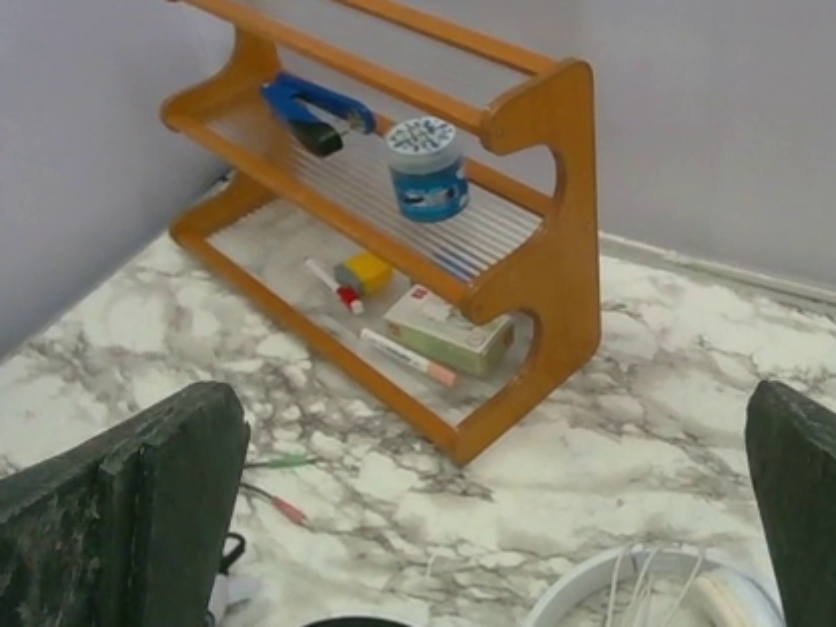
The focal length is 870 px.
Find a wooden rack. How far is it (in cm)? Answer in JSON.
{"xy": [508, 259], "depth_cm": 67.6}
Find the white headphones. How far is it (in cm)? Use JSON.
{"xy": [720, 605], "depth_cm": 55.7}
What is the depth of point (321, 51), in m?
0.715
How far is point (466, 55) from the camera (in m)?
0.699
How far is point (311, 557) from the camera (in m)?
0.694
